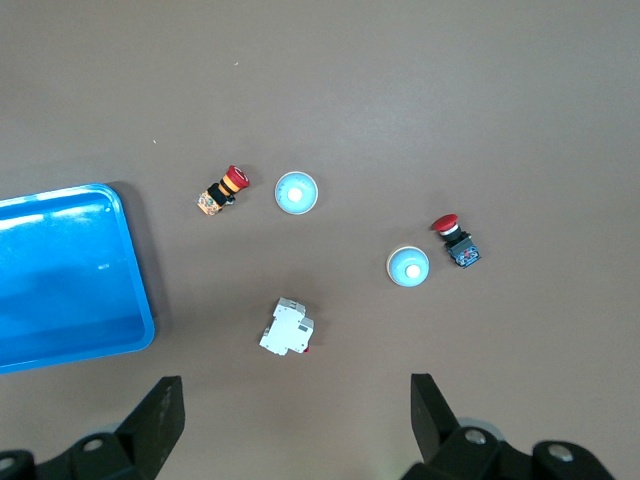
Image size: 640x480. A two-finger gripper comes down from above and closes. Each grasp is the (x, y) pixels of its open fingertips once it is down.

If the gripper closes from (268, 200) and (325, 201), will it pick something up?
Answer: Yes

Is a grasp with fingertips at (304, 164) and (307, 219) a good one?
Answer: Yes

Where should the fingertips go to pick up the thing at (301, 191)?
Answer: [[280, 171], [314, 213]]

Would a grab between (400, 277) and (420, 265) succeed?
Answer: No

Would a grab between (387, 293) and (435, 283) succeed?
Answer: No

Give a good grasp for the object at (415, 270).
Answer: [[386, 281], [426, 247]]

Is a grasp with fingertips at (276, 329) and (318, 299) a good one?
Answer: No

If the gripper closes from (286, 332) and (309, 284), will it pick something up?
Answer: No

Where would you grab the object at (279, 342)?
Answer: [[267, 315], [315, 336]]

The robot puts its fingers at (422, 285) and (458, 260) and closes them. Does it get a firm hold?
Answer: No

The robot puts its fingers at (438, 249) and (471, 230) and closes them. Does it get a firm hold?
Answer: Yes

